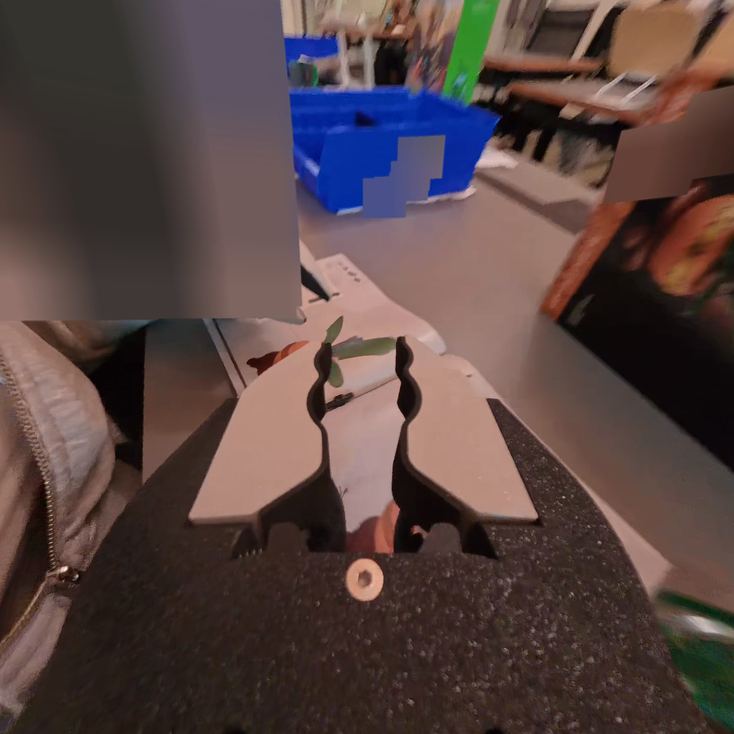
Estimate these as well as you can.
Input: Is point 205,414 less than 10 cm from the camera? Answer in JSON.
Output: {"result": false}
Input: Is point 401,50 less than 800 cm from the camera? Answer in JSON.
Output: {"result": true}
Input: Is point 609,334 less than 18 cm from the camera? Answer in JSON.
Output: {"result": false}
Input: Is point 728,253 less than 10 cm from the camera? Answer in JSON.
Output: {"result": false}
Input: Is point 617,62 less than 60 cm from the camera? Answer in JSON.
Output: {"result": false}
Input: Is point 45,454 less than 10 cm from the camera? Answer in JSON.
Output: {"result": false}
